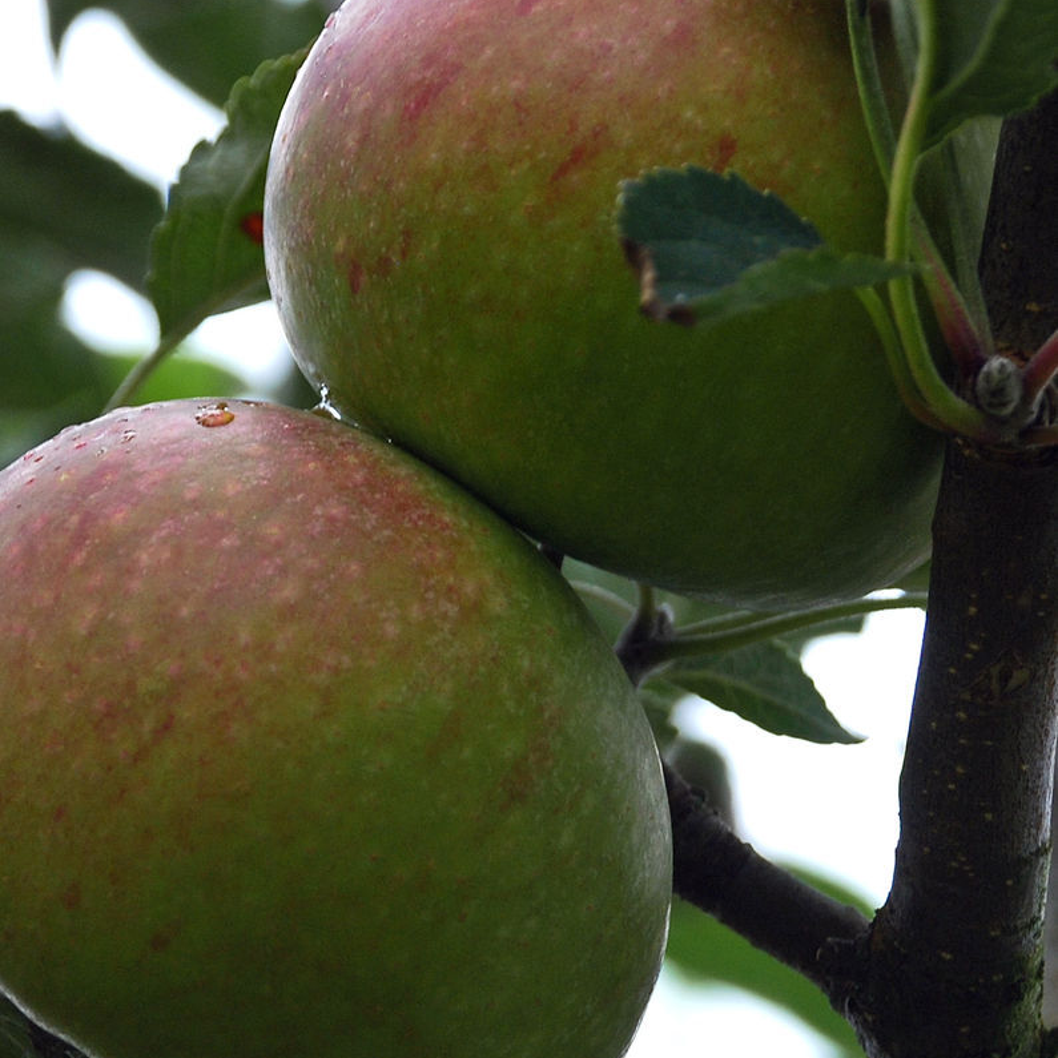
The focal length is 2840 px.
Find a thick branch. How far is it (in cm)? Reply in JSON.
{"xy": [757, 893], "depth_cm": 28.9}
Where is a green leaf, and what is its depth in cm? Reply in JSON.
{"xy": [218, 212], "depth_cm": 32.2}
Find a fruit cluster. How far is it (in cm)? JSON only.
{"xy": [379, 610], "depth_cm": 25.0}
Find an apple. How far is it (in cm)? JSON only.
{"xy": [285, 821], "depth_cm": 24.1}
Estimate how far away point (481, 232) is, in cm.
25.2
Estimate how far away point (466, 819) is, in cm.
24.7
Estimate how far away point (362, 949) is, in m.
0.243
